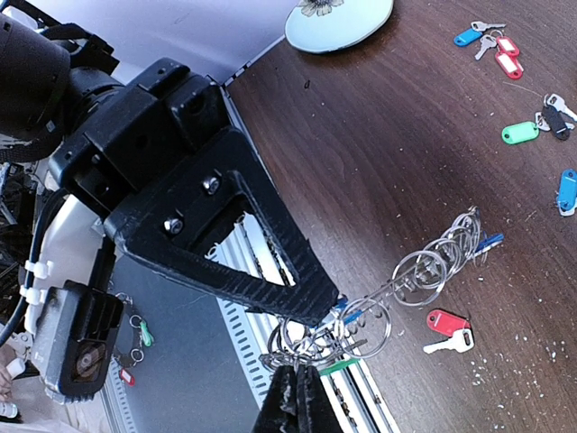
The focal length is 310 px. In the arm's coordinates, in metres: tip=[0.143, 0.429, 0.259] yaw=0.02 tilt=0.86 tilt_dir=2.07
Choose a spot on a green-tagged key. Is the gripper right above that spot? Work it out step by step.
Green-tagged key: at (526, 131)
Going straight down, the gripper lands at: (405, 329)
Offset right in the picture ≈ 0.178 m
Offset up in the picture ≈ 0.196 m
Picture right, in the arm's axes = (cos(yaw), sin(yaw)) = (cos(0.02), sin(0.02)) = (1.000, 0.020)
Picture up, in the arm's axes = (-sin(yaw), cos(yaw)) = (-0.020, 1.000)
Move = offset right × picture right + offset up × picture up = 0.178 × (1.000, 0.020) + 0.196 × (-0.020, 1.000) = (0.174, 0.200) m
New position = tip + move = (0.143, 0.429) + (0.174, 0.200) = (0.317, 0.629) m
Length of the move = √(0.174² + 0.200²) = 0.265 m
Lined up (within 0.02 m)? 0.265 ≥ 0.02, so no
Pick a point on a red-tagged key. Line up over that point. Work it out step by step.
Red-tagged key: at (444, 322)
Going straight down, the gripper lands at: (405, 329)
Offset right in the picture ≈ 0.042 m
Offset up in the picture ≈ 0.003 m
Picture right, in the arm's axes = (cos(yaw), sin(yaw)) = (cos(0.02), sin(0.02)) = (1.000, 0.020)
Picture up, in the arm's axes = (-sin(yaw), cos(yaw)) = (-0.020, 1.000)
Move = offset right × picture right + offset up × picture up = 0.042 × (1.000, 0.020) + 0.003 × (-0.020, 1.000) = (0.042, 0.004) m
New position = tip + move = (0.143, 0.429) + (0.042, 0.004) = (0.185, 0.433) m
Length of the move = √(0.042² + 0.004²) = 0.042 m
Lined up to begin with (within 0.02 m)? 0.042 ≥ 0.02, so no
